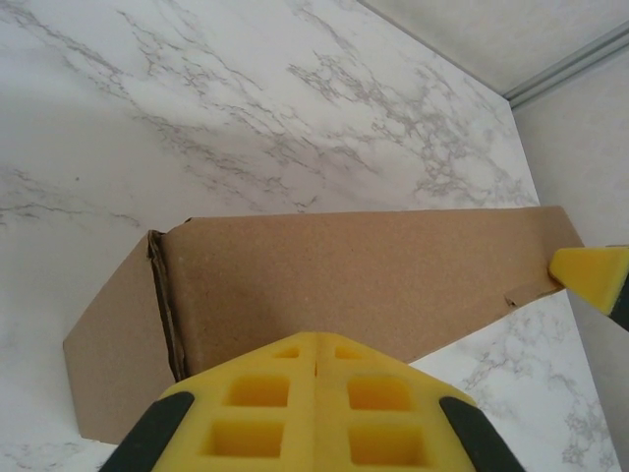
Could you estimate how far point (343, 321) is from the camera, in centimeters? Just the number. 11.8
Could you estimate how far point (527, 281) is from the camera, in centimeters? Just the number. 19.9
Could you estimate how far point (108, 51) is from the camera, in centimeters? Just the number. 26.9
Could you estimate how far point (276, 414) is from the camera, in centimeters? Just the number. 5.9
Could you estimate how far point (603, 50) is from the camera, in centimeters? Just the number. 68.2
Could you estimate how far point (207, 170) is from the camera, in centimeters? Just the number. 28.9
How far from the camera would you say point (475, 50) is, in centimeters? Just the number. 67.8
